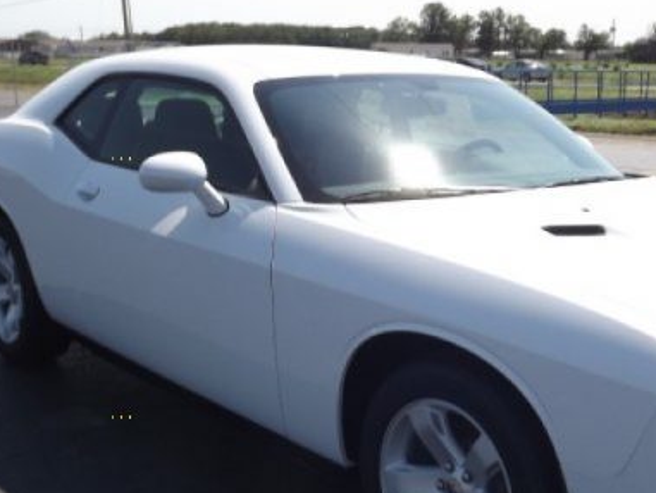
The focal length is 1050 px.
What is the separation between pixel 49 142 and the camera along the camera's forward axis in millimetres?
5039

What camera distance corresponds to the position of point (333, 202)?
350cm

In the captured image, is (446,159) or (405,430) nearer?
(405,430)

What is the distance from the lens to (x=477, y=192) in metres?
3.67

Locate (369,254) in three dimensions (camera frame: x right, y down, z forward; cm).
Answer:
(12, 2, 314)

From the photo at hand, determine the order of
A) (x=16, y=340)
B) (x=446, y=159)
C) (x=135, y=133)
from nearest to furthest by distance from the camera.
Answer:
1. (x=446, y=159)
2. (x=135, y=133)
3. (x=16, y=340)

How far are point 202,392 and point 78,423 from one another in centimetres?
104

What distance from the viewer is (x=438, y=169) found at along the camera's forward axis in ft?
12.4

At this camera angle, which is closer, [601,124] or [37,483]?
[37,483]

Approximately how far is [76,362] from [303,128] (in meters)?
2.48

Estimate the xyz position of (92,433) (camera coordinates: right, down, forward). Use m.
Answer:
(-1.01, 0.81, 4.64)

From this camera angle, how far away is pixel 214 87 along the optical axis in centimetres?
406

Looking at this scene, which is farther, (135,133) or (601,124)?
(601,124)

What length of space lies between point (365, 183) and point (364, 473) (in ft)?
3.25

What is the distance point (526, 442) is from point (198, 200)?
1.63 metres

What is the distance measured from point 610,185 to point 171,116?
1.76 m

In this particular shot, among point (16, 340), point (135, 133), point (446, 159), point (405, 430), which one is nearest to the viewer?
point (405, 430)

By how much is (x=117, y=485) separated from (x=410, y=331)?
167cm

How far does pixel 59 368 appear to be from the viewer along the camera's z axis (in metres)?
5.59

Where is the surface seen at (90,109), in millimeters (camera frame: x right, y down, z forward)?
(-1053, -606, 4958)

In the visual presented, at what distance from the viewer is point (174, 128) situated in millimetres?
4306

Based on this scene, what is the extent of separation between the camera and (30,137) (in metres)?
5.19

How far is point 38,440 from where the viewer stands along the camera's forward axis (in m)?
4.58
